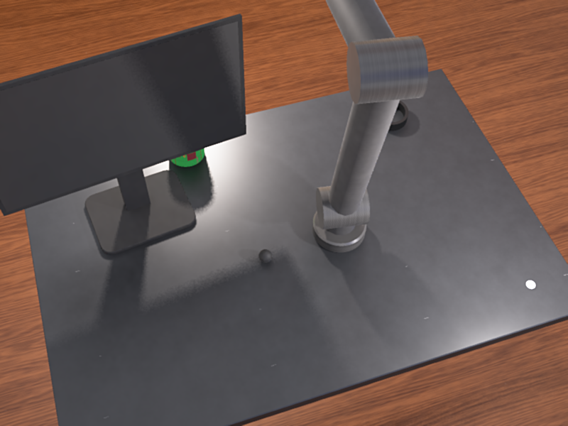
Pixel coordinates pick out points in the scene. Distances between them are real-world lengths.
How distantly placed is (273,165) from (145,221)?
0.33 meters

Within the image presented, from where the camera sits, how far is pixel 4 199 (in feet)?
4.51

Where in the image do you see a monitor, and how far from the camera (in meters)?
[123, 128], 1.364 meters

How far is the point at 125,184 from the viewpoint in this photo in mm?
1511

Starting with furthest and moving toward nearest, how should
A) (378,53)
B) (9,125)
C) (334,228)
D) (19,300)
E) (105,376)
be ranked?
(19,300)
(334,228)
(105,376)
(9,125)
(378,53)

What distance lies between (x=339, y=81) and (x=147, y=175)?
5.238 ft

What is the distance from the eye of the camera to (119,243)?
1539mm

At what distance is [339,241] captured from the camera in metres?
1.52

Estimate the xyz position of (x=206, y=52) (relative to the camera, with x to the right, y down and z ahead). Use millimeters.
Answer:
(-143, -297, 1306)

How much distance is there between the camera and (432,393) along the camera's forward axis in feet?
7.49

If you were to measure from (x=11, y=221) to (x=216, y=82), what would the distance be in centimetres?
156.0

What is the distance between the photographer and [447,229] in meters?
1.59

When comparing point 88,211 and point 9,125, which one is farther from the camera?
point 88,211

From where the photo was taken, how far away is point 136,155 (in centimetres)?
144.0

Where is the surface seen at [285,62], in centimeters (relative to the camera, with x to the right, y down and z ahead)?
(0.8, -66.8, 313.1)

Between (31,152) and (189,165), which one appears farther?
(189,165)

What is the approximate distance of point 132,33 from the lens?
10.560ft

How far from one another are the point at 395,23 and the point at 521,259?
2.01 meters
